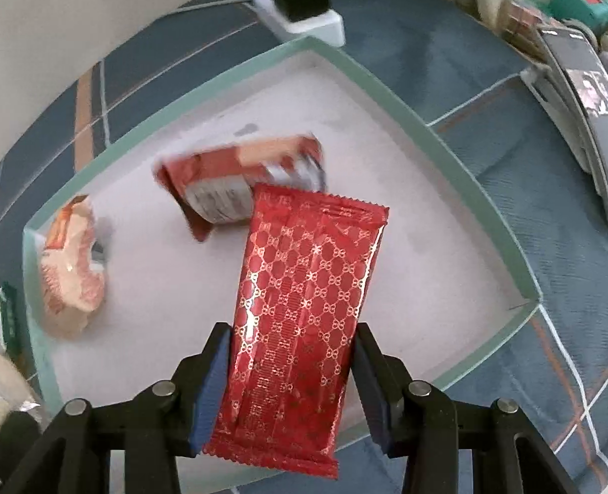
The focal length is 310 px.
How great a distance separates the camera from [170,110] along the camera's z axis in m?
0.193

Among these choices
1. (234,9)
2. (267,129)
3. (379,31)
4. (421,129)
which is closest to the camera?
(421,129)

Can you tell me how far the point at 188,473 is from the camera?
137mm

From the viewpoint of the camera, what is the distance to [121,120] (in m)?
0.244

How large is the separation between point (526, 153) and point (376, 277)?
0.144 meters

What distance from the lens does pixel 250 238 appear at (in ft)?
0.411

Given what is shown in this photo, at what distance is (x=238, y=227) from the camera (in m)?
0.181

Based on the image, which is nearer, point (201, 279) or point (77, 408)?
point (77, 408)

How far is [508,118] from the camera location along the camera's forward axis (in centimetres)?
17.8

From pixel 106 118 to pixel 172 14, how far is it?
206mm

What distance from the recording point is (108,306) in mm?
179

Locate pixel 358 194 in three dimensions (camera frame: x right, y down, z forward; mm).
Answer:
(32, -30, 175)

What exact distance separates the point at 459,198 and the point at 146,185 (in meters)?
0.210

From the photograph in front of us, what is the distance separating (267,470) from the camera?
114 millimetres

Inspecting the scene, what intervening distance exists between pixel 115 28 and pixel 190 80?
0.740 ft

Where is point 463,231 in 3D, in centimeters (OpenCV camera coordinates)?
(9.0, -0.9, 15.7)

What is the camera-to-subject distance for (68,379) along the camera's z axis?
16.2 centimetres

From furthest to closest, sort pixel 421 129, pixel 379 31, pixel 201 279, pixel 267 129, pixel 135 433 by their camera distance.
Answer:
1. pixel 379 31
2. pixel 267 129
3. pixel 201 279
4. pixel 421 129
5. pixel 135 433

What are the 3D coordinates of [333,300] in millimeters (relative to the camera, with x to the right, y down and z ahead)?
(12, 21, 117)

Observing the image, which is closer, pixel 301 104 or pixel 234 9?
pixel 301 104

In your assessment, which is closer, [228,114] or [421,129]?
[421,129]

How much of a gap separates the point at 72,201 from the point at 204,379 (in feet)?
0.566

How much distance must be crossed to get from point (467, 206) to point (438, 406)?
11.4 cm
